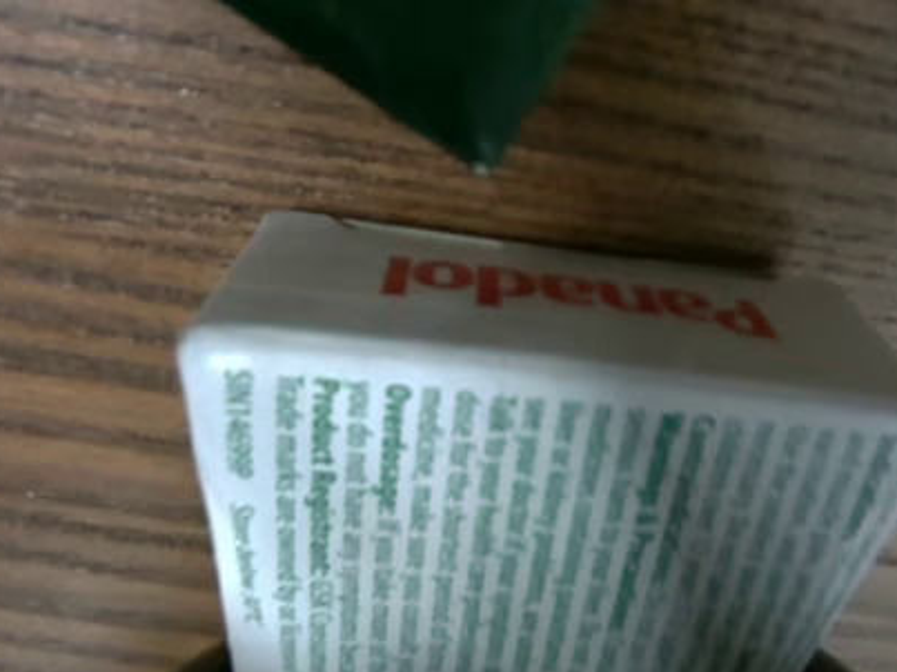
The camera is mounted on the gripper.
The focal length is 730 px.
Figure out the distance from the fingertips to the white carton at column 568, row 459. (in inches) Number only.
2.0
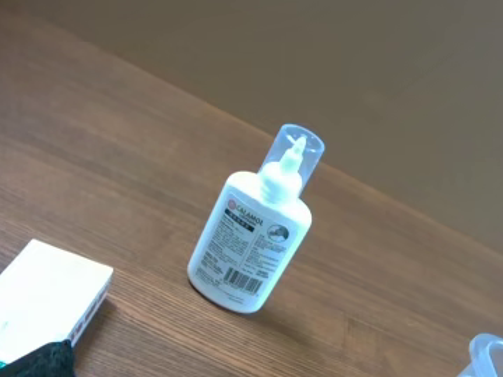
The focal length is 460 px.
Figure out the distance from the fingertips to the white box at column 34, row 310. (in inches) Number only.
7.7
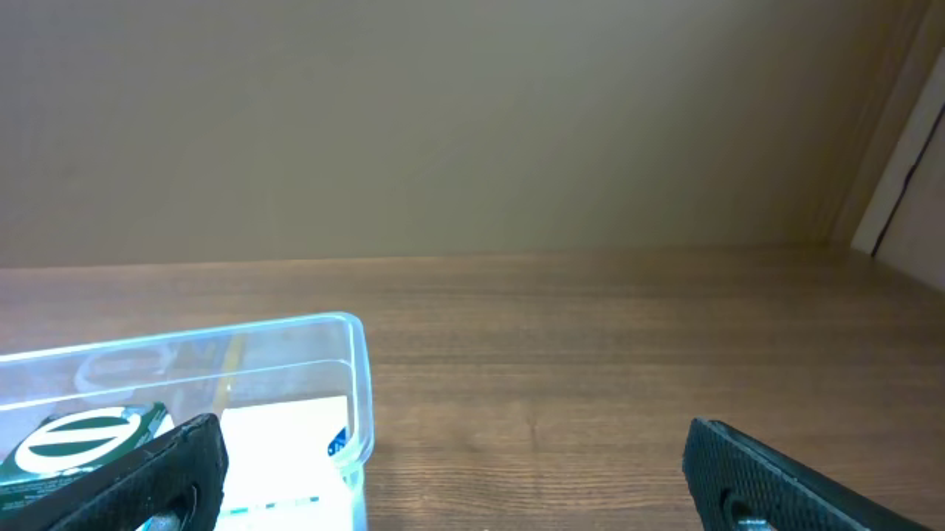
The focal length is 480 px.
Figure out the distance from the fingertips to the green Bayer ointment box at column 77, row 441. (in inches) Number only.
11.0
